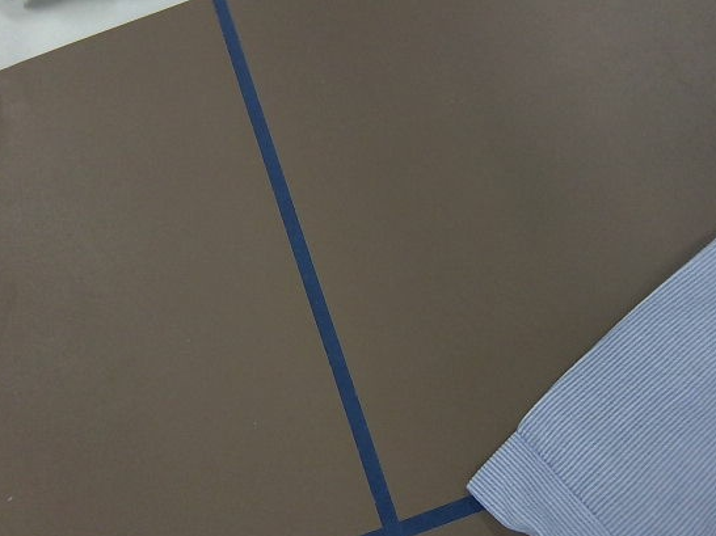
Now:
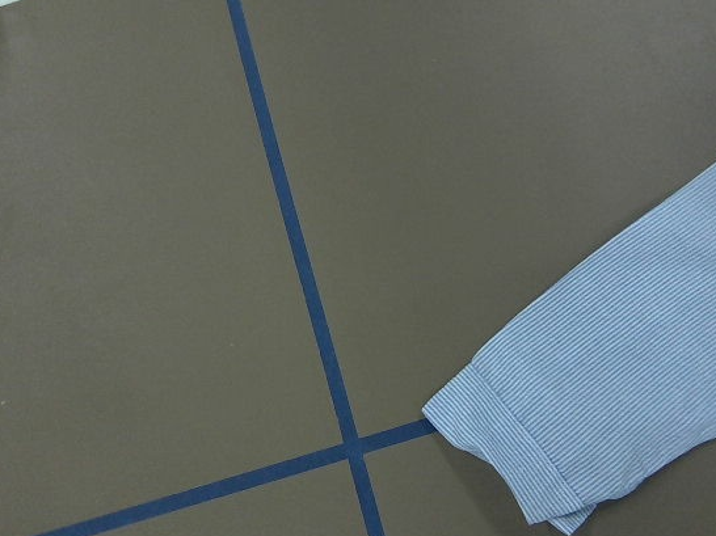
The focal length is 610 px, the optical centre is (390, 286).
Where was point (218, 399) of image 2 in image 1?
[242, 484]
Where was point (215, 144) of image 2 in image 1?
[225, 206]
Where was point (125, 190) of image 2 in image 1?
[131, 260]
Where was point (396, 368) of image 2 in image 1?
[435, 441]
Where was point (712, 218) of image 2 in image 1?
out of view
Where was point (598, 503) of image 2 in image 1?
out of view
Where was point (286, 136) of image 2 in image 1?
[300, 193]
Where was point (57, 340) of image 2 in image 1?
[65, 427]
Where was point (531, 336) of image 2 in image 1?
[581, 397]
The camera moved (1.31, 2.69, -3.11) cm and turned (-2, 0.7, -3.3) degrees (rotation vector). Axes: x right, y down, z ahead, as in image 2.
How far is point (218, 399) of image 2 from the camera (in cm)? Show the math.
Match in image 1: (242, 484)
Lens distortion: small
Without the rotation = (242, 484) rotated by (2, -0.7, 3.3) degrees = (225, 452)
Disparity in y = 452 - 399 = 53 px
Pixels from centre = 452 - 286 = 166 px
Depth = (focal length · move down - pixels from centre · move ahead) / disparity = (610 · 2.69 - 166 · (-3.11)) / 53 = (1640.9 - (-516.26)) / 53 = 2157.16 / 53 = 40.7 cm
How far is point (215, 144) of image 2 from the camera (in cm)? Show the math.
Match in image 1: (225, 206)
Lens distortion: small
Without the rotation = (225, 206) rotated by (2, -0.7, 3.3) degrees = (222, 174)
Disparity in y = 174 - 144 = 30 px
Pixels from centre = 174 - 286 = -112 px
Depth = (focal length · move down - pixels from centre · move ahead) / disparity = (610 · 2.69 - (-112) · (-3.11)) / 30 = (1640.9 - 348.32) / 30 = 1292.58 / 30 = 43.1 cm
